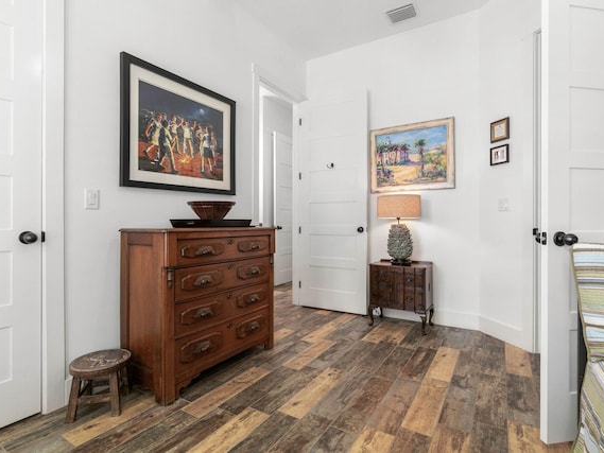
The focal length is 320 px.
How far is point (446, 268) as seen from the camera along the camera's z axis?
10.7ft

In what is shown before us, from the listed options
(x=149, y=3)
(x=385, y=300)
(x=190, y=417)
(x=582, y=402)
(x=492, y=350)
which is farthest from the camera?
(x=385, y=300)

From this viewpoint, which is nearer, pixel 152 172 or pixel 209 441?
pixel 209 441

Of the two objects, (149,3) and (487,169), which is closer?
(149,3)

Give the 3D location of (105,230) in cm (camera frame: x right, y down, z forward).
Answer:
(-118, 3, 192)

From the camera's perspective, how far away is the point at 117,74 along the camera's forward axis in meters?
1.97

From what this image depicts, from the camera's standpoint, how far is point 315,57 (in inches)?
154

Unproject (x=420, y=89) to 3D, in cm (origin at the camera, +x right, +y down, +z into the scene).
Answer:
(122, -140, 335)

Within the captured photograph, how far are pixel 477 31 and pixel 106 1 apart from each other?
3072 mm

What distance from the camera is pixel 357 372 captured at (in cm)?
219

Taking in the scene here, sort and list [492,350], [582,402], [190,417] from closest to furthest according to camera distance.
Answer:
[582,402], [190,417], [492,350]

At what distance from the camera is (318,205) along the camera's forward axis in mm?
3827

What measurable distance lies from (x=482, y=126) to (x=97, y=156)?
3135 mm

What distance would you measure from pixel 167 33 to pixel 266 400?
251 cm

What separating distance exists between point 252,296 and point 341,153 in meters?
2.05

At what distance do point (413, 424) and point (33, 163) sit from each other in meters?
2.33

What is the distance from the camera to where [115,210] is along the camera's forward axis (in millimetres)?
1967

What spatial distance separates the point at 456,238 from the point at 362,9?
234cm

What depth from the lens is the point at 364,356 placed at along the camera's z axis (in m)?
2.45

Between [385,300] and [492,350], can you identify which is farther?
[385,300]

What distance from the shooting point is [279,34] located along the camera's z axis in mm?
3400

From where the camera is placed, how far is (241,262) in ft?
7.44

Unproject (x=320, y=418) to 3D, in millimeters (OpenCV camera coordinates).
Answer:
(91, 988, 1668)
